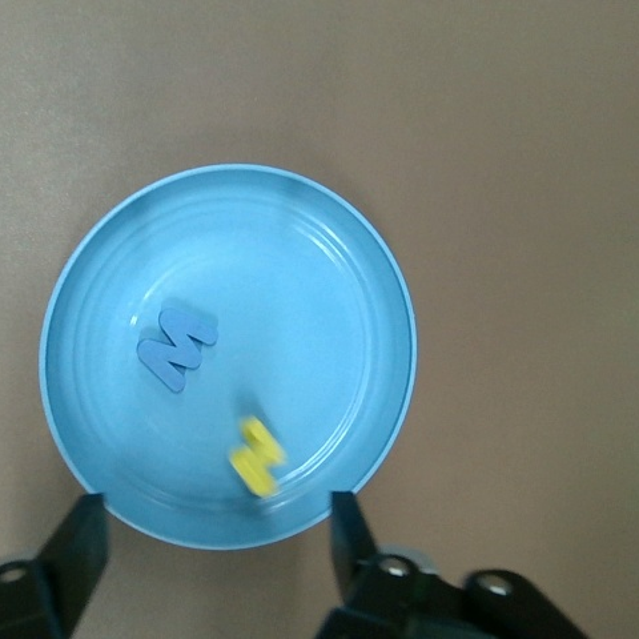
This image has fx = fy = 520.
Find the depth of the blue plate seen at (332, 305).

Around 29.5cm.

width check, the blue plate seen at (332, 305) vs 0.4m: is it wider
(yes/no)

No.

